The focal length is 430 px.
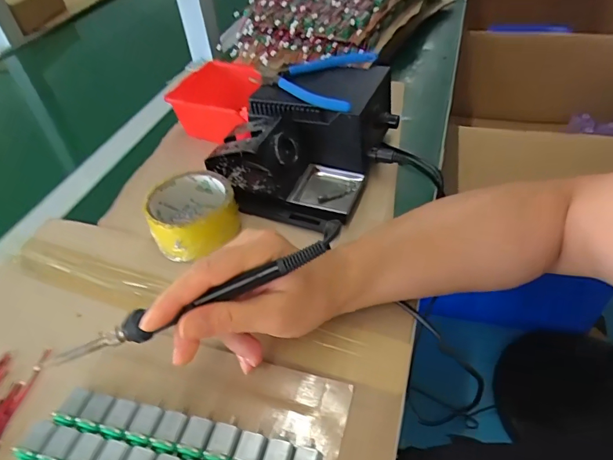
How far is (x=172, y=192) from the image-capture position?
0.469 meters

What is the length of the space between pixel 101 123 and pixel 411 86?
82.4 cm

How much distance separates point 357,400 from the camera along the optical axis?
31.9 cm

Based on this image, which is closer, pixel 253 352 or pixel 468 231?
pixel 253 352

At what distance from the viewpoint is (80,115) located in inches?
41.08

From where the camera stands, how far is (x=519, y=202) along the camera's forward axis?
1.180 feet

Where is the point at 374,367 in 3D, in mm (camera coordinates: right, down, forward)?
(54, 109, 337)

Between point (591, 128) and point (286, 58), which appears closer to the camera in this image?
point (286, 58)

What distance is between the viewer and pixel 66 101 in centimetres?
100.8

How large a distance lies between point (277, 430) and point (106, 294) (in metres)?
0.208

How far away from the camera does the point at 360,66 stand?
51.6 cm

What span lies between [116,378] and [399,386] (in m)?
0.218

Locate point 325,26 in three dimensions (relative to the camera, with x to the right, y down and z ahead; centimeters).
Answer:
(2.9, -30.2, 64.8)

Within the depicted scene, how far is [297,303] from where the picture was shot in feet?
0.991

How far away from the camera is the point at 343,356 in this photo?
34.5 cm

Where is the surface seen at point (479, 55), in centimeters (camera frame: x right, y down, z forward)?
(43.3, -43.5, 107.5)

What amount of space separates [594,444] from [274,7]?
1.059 metres

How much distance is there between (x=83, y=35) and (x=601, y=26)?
201.6cm

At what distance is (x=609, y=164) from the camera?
73.2 centimetres

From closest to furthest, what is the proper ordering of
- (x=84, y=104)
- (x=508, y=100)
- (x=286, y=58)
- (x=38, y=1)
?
(x=286, y=58) < (x=38, y=1) < (x=84, y=104) < (x=508, y=100)

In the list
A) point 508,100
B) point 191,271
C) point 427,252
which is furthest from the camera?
point 508,100

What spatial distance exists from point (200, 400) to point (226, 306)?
3.62 inches

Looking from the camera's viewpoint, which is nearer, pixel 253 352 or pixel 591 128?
pixel 253 352
